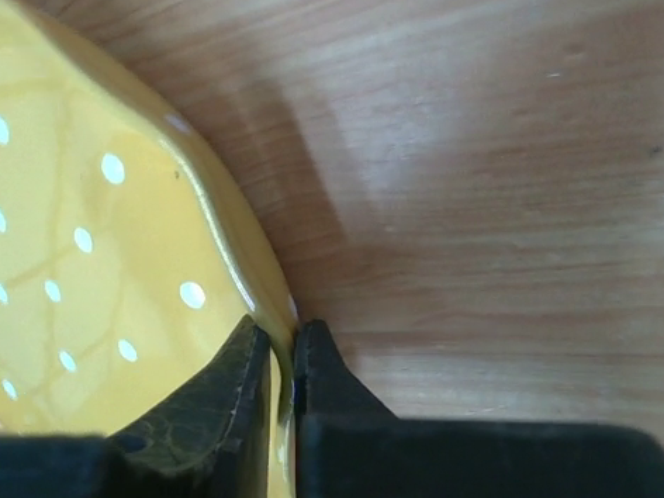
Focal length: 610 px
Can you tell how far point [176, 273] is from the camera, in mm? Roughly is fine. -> Around 159 mm.
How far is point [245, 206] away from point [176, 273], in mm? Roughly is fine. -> 32 mm
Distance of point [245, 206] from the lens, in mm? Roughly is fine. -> It's roughly 141 mm from the lens.
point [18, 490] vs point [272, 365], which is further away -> Looks like point [272, 365].
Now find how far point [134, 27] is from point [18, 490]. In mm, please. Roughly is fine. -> They're about 131 mm apart.
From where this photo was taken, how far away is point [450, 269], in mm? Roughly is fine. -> Point [450, 269] sits about 131 mm away.
